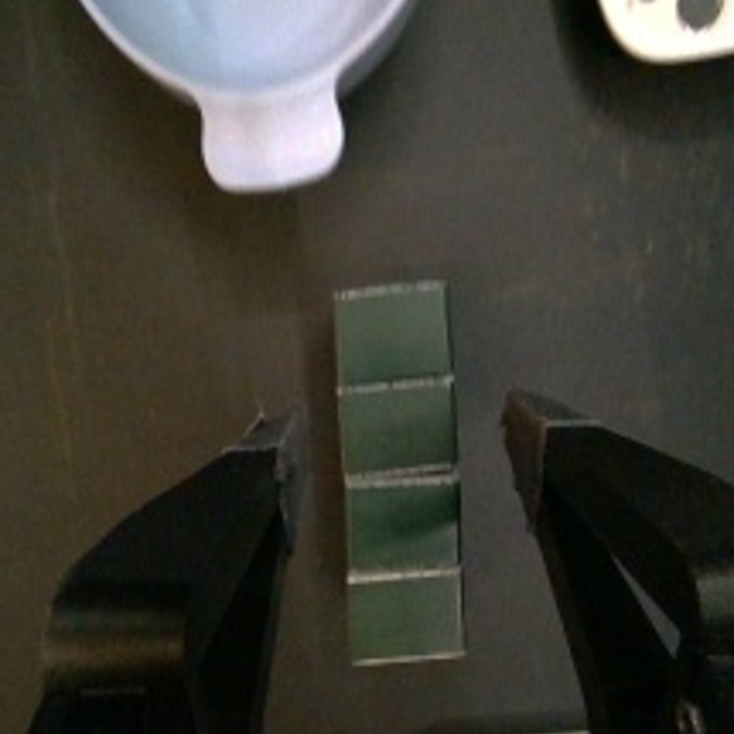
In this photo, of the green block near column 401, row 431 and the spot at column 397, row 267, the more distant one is the spot at column 397, row 267.
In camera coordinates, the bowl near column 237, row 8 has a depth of 18.4 cm.
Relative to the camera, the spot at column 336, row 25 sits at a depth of 18.1 cm.
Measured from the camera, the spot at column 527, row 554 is 18.8 cm away.
